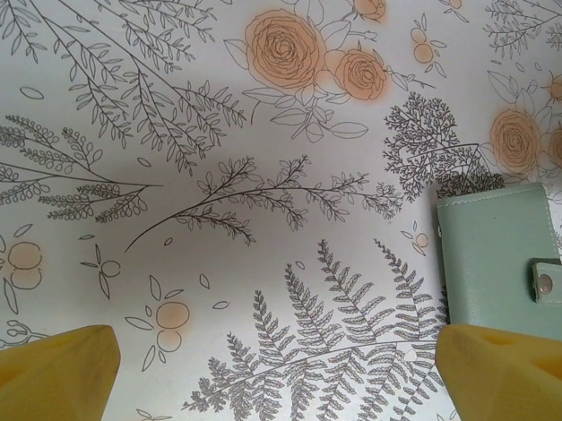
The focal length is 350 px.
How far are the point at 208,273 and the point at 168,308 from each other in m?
0.021

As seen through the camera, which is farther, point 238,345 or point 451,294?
point 451,294

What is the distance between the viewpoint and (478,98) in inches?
7.82

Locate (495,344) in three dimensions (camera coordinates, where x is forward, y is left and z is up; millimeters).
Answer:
(78, -48, -30)

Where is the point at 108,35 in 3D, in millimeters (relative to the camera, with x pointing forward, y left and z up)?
(142, 71, 72)

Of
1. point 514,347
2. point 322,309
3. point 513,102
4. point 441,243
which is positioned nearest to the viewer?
point 514,347

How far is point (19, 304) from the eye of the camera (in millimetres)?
126

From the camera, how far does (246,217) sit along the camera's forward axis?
0.504ft

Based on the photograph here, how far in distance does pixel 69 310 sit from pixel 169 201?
0.055m

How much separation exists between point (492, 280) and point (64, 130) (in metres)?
0.204

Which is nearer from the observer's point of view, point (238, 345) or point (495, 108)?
point (238, 345)

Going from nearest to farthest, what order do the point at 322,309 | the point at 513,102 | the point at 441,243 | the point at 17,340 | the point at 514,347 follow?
the point at 514,347 < the point at 17,340 < the point at 322,309 < the point at 441,243 < the point at 513,102

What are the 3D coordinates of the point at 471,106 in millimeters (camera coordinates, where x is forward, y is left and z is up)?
(197, -108, 60)

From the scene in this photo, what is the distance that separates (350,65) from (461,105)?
0.071m

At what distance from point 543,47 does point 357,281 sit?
0.645 feet

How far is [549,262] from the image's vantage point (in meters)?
0.182

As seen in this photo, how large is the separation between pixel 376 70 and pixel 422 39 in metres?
0.037

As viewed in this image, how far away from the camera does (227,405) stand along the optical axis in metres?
0.145

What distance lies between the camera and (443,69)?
0.193m

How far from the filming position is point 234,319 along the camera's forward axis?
0.148 metres

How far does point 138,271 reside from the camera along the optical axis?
0.455 ft

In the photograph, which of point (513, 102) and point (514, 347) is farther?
point (513, 102)

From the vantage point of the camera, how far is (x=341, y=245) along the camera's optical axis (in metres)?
0.166
